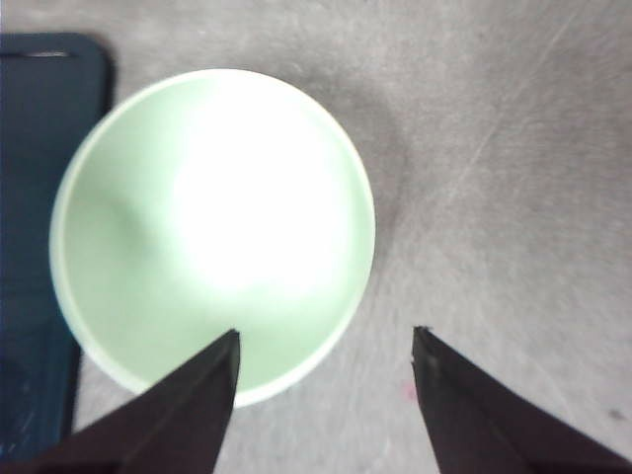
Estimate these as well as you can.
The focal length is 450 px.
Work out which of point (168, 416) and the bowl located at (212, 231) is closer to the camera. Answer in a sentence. Between the bowl located at (212, 231) and point (168, 416), the nearer to the camera turns out to be point (168, 416).
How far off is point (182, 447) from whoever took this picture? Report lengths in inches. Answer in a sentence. In camera coordinates, point (182, 447) has a depth of 3 inches.
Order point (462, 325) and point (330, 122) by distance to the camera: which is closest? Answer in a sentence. Of point (330, 122) and point (462, 325), the one nearer the lens is point (330, 122).
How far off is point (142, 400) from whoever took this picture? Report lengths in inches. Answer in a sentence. Point (142, 400) appears at a camera distance of 3 inches.
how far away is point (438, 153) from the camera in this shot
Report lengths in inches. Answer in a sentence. Point (438, 153) is at a depth of 9 inches.
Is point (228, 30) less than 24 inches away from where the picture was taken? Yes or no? Yes.
